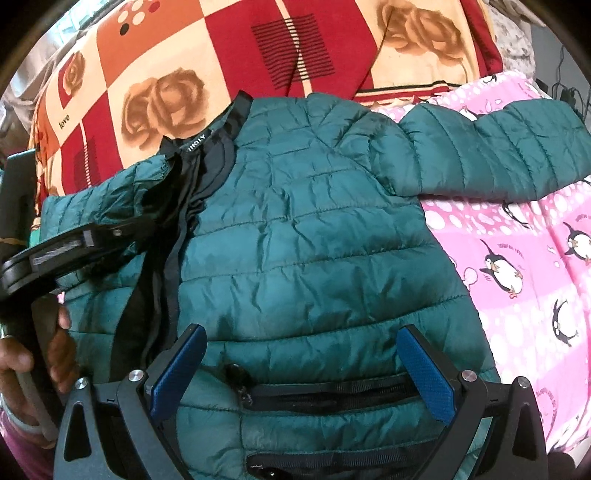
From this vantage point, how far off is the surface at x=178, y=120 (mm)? Approximately 301 millimetres
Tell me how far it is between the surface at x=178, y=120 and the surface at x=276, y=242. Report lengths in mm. Approximately 330 millimetres
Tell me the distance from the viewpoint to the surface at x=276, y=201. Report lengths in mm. Approximately 194 millimetres
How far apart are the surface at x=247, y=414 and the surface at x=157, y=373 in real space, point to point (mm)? Approximately 63 millimetres
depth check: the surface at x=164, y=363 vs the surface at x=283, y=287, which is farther The surface at x=283, y=287
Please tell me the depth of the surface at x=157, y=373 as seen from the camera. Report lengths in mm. Approximately 66 millimetres
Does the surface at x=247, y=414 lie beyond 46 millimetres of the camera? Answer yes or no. Yes
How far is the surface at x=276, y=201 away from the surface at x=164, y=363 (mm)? Approximately 157 millimetres
